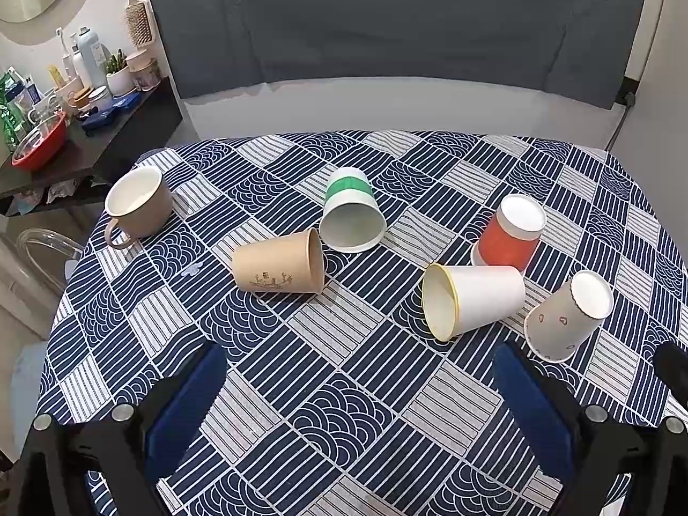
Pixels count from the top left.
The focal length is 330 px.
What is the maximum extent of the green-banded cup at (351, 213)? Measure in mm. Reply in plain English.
Based on the photo, the length of the green-banded cup at (351, 213) is estimated at 97 millimeters.
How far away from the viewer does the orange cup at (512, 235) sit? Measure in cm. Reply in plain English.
Measured from the camera, the orange cup at (512, 235) is 30.1 centimeters away.
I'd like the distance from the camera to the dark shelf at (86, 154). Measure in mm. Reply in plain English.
The dark shelf at (86, 154) sits 457 millimeters from the camera.
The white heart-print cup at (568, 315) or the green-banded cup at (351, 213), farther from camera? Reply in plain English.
Between the white heart-print cup at (568, 315) and the green-banded cup at (351, 213), the one lying at greater depth is the green-banded cup.
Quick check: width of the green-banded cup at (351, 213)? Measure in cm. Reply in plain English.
The green-banded cup at (351, 213) measures 6.6 centimeters across.
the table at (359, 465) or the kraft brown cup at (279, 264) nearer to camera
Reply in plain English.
Measured from the camera, the closer of the table at (359, 465) and the kraft brown cup at (279, 264) is the table.
